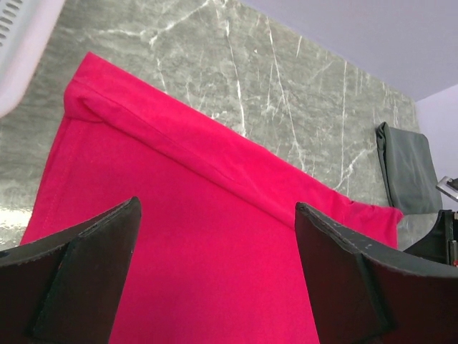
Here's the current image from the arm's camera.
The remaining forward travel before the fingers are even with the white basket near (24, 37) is 11.4 centimetres.
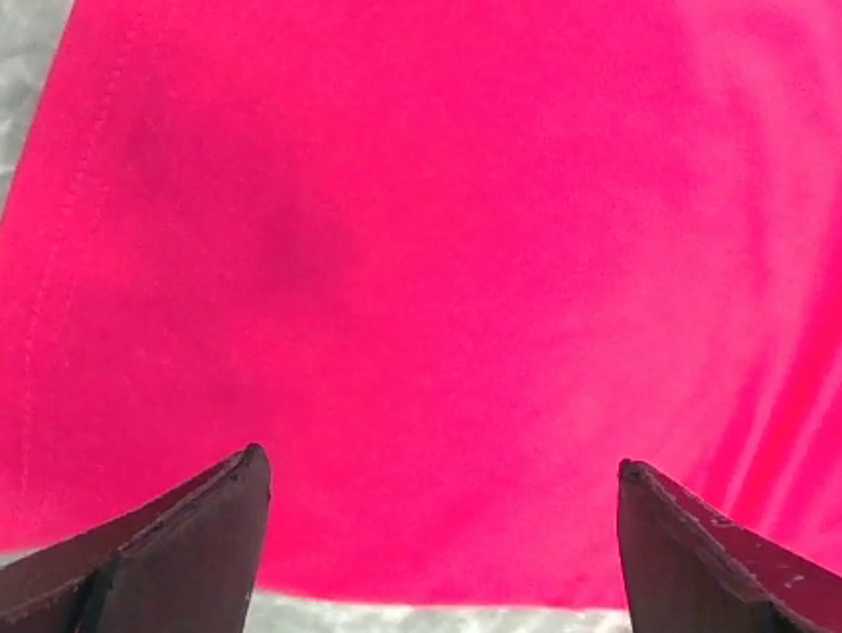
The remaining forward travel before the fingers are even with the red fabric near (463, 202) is 11.2 centimetres.
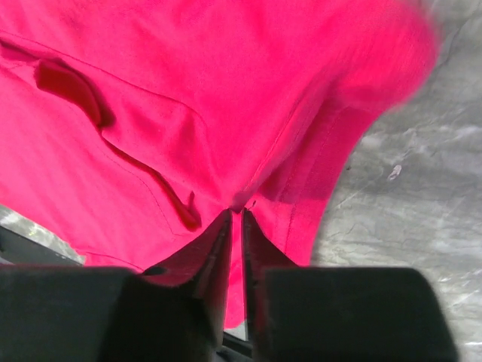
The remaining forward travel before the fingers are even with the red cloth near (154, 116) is 5.0 centimetres.
